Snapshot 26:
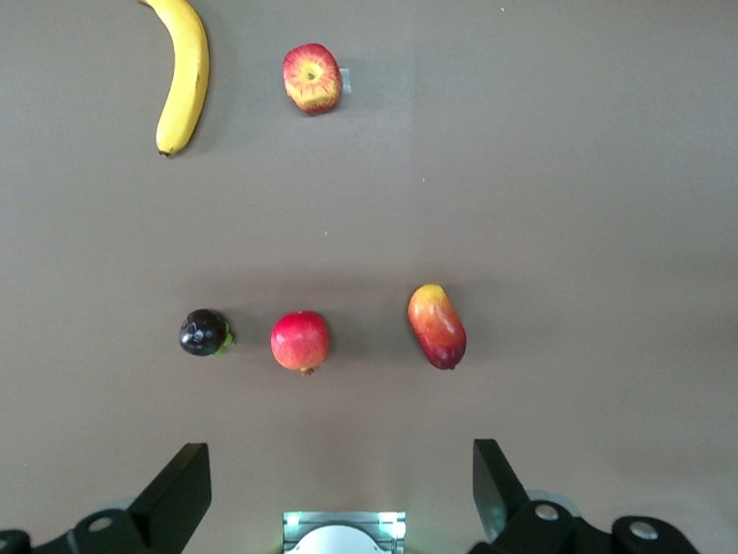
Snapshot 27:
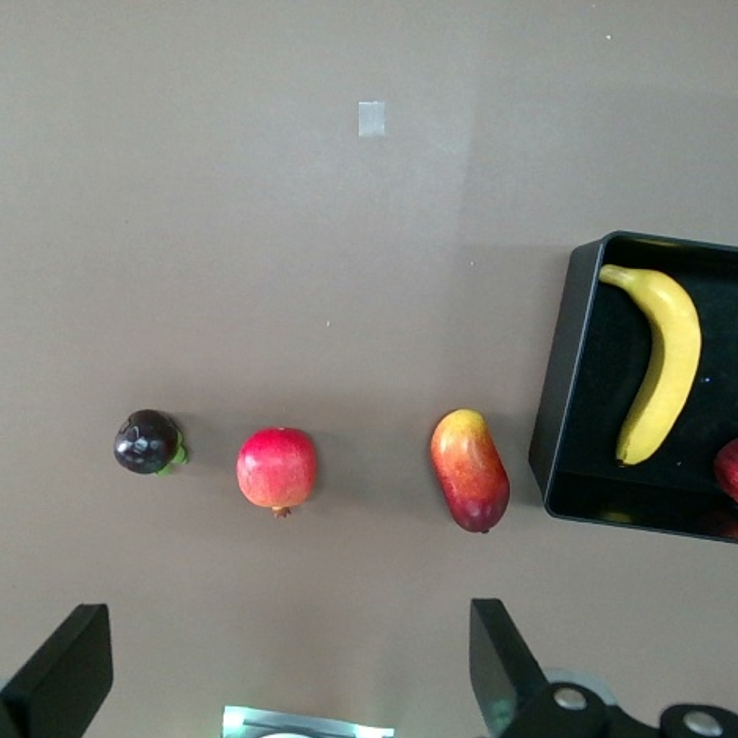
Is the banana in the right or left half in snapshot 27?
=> right
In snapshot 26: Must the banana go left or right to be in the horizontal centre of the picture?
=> right
